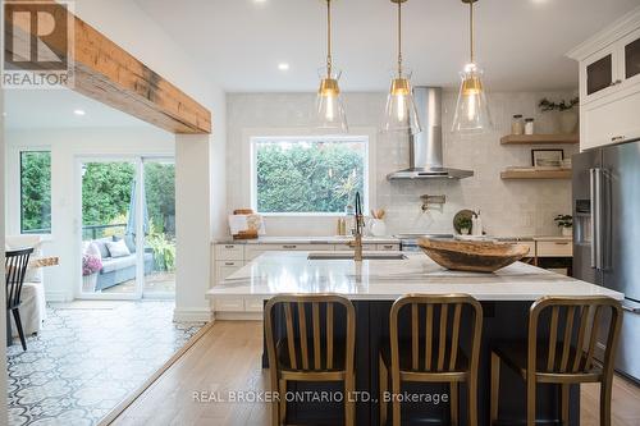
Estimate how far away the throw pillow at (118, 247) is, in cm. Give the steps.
Edges: (108, 250), (128, 247)
Real size ≈ 28.2 cm
Apparent size = √((128 - 108)² + (250 - 247)²) = 20 px
Focal length ≈ 440 px
Distance = focal length · real size / apparent size = 440 · 28.2 / 20 = 620.4 cm
